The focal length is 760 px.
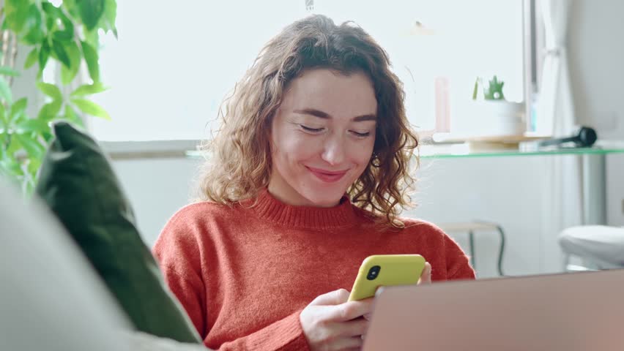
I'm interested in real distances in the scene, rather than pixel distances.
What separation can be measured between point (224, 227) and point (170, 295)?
61 centimetres

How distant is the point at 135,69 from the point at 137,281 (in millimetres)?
2732

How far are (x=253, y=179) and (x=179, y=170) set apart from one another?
185 centimetres

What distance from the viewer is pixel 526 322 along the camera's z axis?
0.77 metres

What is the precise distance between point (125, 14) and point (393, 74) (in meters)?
2.15

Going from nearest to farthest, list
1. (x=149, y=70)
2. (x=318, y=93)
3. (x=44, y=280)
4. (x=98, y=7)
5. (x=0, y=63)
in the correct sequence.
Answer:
(x=44, y=280), (x=318, y=93), (x=98, y=7), (x=0, y=63), (x=149, y=70)

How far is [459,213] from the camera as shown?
11.5 ft

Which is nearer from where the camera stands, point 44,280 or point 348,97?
point 44,280

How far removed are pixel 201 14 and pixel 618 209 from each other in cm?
211

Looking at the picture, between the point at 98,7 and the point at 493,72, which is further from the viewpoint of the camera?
the point at 493,72

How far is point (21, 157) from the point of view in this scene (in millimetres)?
2977

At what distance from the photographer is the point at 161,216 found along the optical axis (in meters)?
3.18

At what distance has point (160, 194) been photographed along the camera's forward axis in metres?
3.18

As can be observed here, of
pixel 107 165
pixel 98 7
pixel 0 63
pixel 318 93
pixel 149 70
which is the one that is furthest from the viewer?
pixel 149 70

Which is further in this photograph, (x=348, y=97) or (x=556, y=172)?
(x=556, y=172)

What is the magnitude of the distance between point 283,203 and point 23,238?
3.60 ft

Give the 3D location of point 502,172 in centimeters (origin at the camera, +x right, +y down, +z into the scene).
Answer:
(89, -1, 355)

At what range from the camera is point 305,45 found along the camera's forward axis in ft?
4.42

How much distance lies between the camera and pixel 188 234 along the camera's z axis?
133 centimetres

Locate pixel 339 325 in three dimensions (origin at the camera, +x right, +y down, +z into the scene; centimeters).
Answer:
(4, 21, 106)

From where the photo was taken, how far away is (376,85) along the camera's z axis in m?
1.37

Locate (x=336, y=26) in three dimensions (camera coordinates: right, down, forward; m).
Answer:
(0.05, -0.27, 1.40)

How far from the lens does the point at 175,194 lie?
319 centimetres
